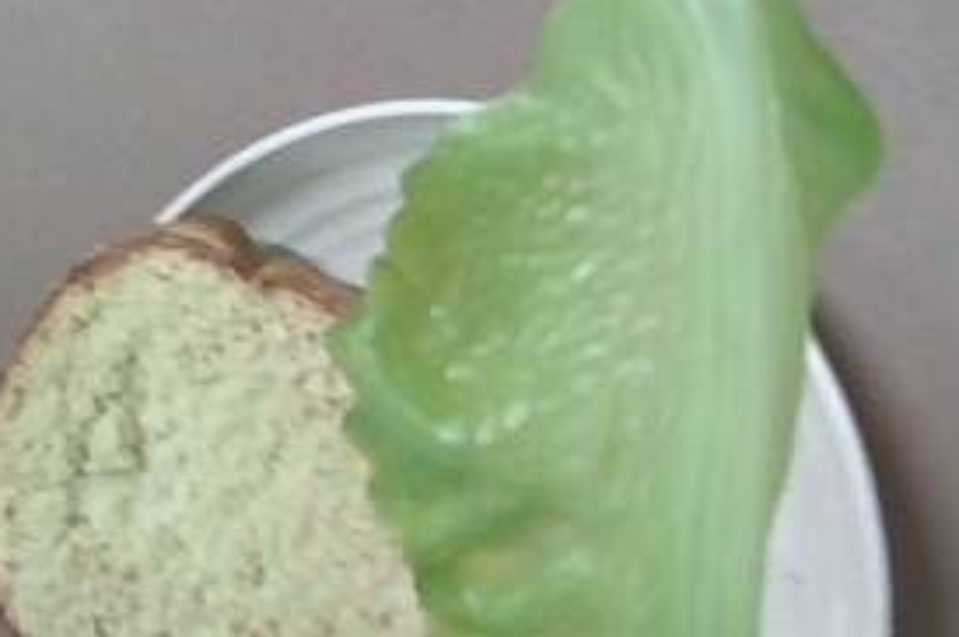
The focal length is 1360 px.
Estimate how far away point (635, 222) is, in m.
0.118
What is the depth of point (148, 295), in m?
0.280
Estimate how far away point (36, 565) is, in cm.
29.1
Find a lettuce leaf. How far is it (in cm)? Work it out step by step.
Pixel: (593, 523)
Opposite edges: (361, 453), (772, 518)
Size in pixels = sqrt((772 - 361)**2 + (518 - 453)**2) = 416 px
Actual size ~ 4.0 cm
Depth = focal length * actual size / size in pixels = 1360 * 4.0 / 416 = 13.1 cm
